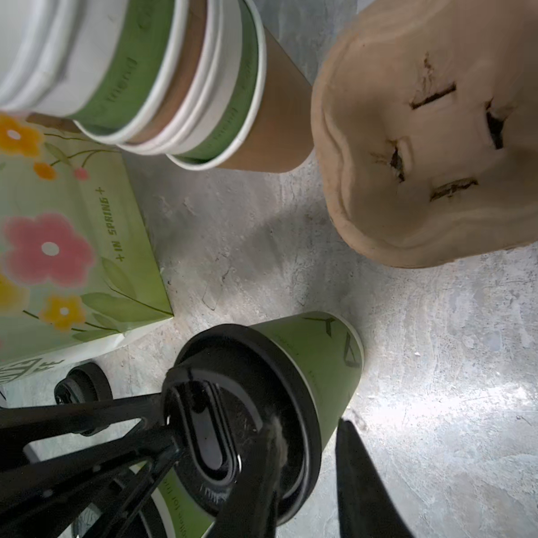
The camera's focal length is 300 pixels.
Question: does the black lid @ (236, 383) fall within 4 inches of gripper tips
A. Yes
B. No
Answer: A

